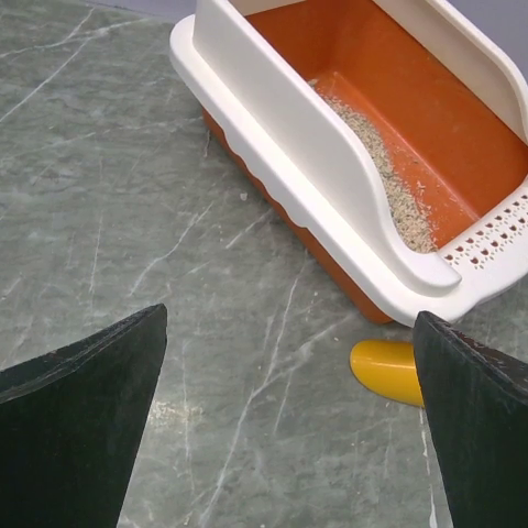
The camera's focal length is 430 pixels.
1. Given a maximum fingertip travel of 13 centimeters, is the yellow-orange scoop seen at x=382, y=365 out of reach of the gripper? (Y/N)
Y
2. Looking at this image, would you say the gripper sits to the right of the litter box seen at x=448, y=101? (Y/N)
N
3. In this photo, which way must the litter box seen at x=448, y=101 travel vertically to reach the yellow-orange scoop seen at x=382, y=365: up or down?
down
